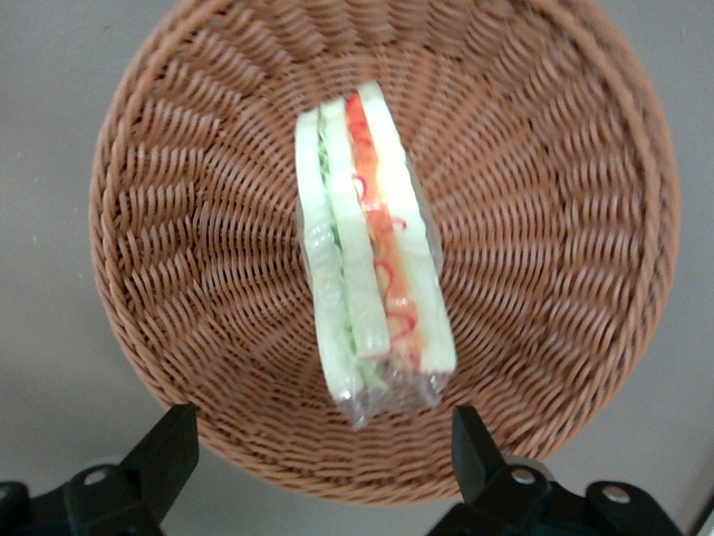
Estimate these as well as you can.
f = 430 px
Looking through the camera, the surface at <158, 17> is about 246 millimeters away.
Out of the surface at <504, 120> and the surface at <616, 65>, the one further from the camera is the surface at <504, 120>.
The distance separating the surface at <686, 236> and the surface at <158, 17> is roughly 337 millimeters.
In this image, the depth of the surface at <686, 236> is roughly 261 millimeters.
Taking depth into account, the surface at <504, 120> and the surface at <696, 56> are 112 millimeters apart.
